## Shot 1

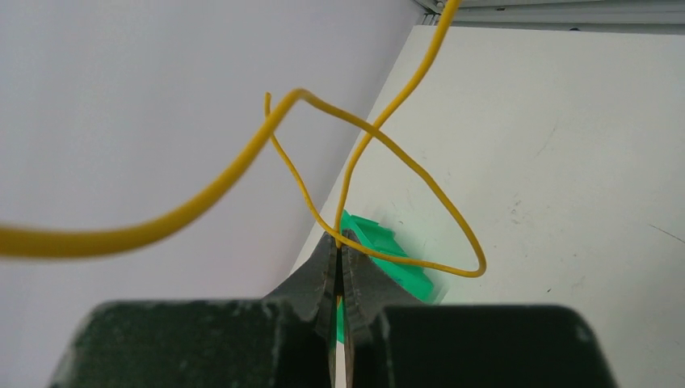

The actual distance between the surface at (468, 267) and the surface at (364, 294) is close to 13.2 inches.
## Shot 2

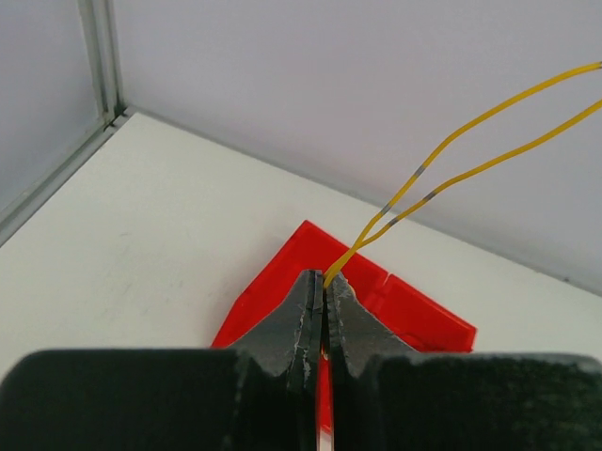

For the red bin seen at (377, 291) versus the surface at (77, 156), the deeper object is the surface at (77, 156).
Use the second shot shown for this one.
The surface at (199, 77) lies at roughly 23.8 inches from the camera.
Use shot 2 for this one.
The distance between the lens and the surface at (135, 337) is 17.4 inches.
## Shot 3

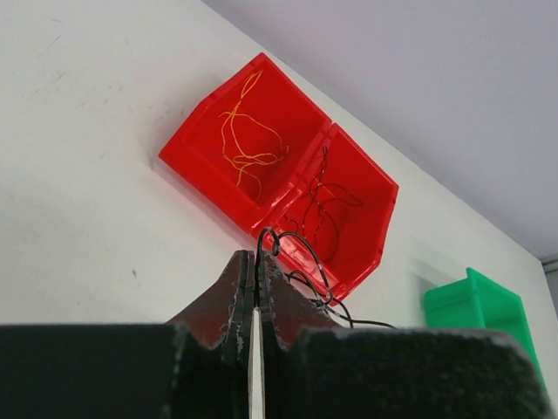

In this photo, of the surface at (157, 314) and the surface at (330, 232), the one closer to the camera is the surface at (157, 314).
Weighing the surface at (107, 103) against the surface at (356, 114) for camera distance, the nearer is the surface at (107, 103).
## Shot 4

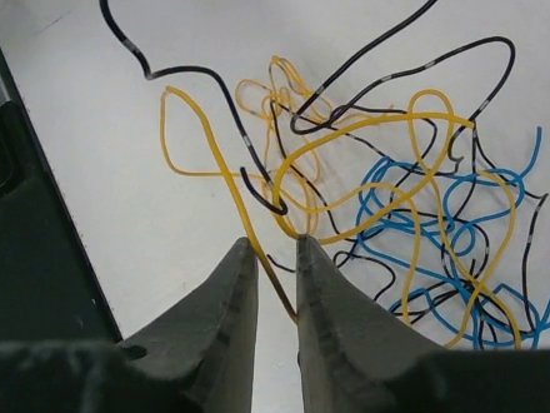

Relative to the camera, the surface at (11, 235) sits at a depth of 13.3 inches.
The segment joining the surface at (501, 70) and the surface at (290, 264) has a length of 5.9 inches.
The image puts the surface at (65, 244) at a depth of 12.8 inches.
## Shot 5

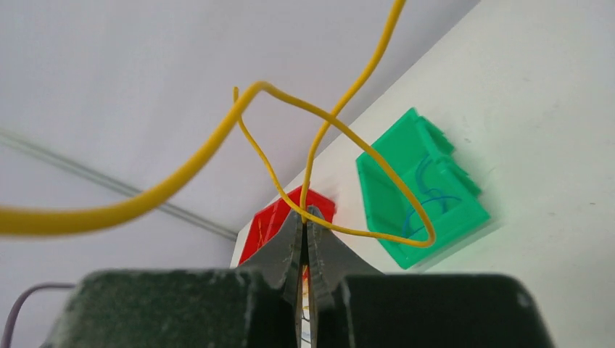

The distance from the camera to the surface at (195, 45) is 26.5 inches.
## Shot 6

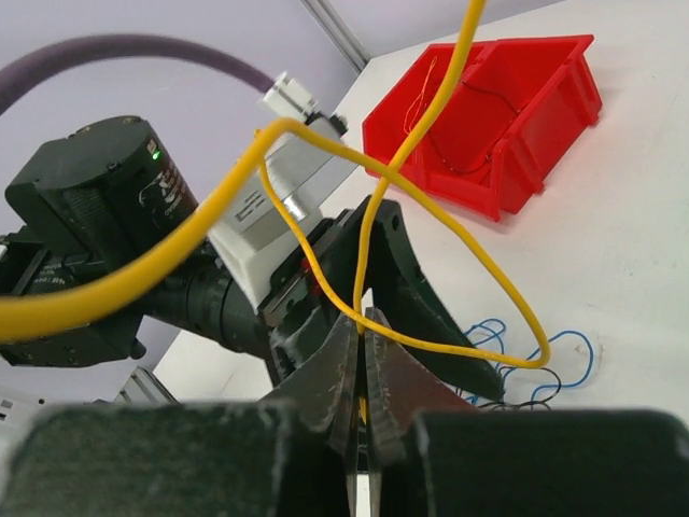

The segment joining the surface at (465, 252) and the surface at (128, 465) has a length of 17.7 inches.
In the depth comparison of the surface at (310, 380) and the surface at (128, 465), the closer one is the surface at (128, 465).
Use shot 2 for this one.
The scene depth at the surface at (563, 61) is 17.3 inches.
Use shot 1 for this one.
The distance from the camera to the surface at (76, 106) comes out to 23.8 inches.
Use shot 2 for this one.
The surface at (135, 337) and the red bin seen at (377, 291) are 10.5 inches apart.
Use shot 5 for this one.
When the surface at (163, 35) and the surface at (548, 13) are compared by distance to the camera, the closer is the surface at (548, 13).
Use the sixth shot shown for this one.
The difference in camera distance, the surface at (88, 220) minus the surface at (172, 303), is -1.7 inches.
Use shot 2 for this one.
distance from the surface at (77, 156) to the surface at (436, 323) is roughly 21.1 inches
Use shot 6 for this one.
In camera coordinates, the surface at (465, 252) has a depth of 18.1 inches.
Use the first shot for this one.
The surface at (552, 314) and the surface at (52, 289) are 38.9 inches apart.
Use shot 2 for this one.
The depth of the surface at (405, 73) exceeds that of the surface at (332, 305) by 15.8 inches.
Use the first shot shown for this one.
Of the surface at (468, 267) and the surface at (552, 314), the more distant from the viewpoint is the surface at (468, 267).
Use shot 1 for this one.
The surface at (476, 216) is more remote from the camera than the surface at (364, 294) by 12.4 inches.
